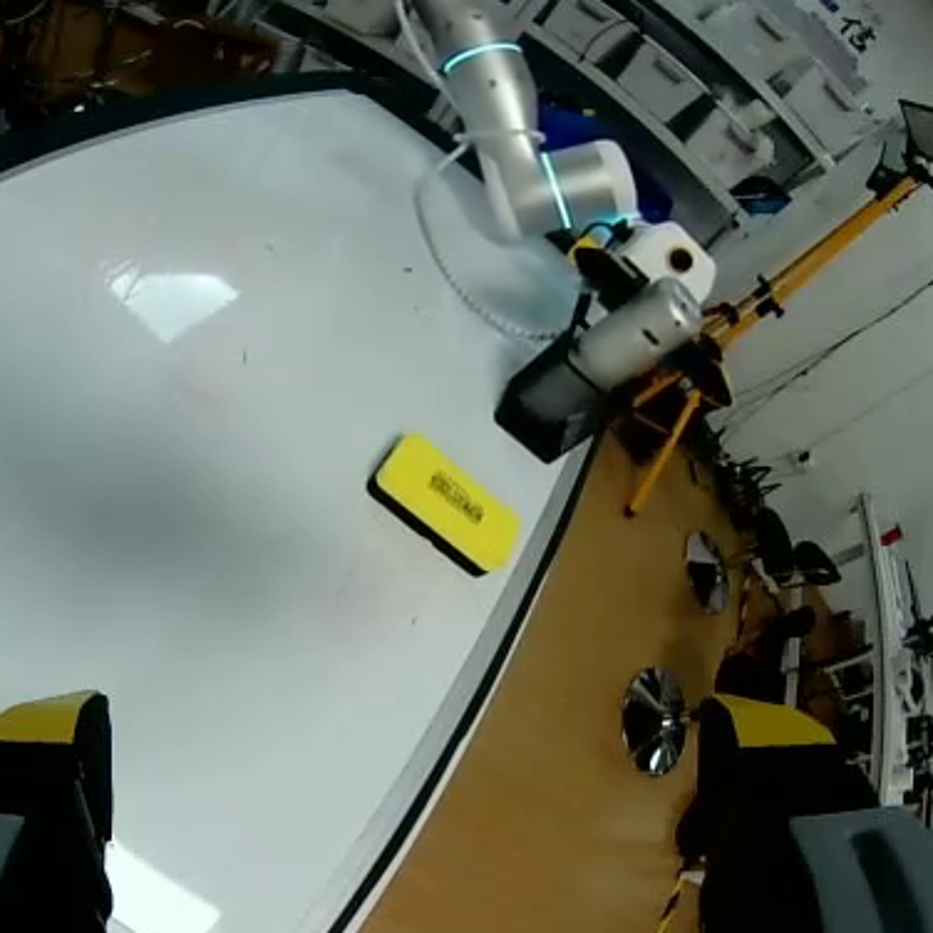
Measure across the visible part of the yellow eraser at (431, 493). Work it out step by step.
True span ≈ 11.6 cm
Opposite edges: (384, 453), (509, 559)
Span in the image = sqrt((509 - 384)^2 + (559 - 453)^2) = 164 px
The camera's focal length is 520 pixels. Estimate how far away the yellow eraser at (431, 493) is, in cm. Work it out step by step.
Distance from the camera = focal length * true span / span in the image = 520 * 11.6 / 164 = 36.8 cm
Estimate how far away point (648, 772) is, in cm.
135.0
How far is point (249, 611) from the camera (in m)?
0.286
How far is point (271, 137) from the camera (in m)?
0.504
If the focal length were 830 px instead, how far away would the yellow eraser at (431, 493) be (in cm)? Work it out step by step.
Distance from the camera = focal length * true span / span in the image = 830 * 11.6 / 164 = 58.7 cm
